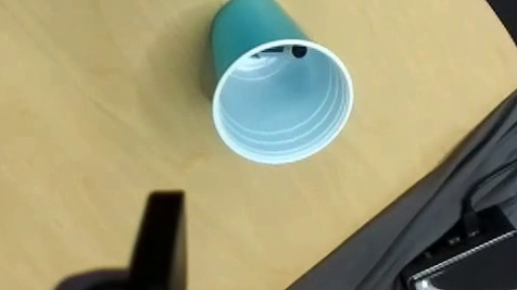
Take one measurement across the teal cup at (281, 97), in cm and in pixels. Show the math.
Actual size ~ 11.9 cm
Endpoints: (279, 6), (284, 163)
Apparent size = sqrt((284 - 279)**2 + (163 - 6)**2) = 157 px
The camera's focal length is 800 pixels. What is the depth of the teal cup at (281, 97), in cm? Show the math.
Depth = focal length * actual size / apparent size = 800 * 11.9 / 157 = 60.6 cm
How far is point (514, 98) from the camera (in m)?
0.739
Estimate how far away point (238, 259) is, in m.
0.772
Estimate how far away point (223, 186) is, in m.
0.723
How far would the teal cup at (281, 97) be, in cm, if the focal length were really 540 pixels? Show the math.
Depth = focal length * actual size / apparent size = 540 * 11.9 / 157 = 40.9 cm
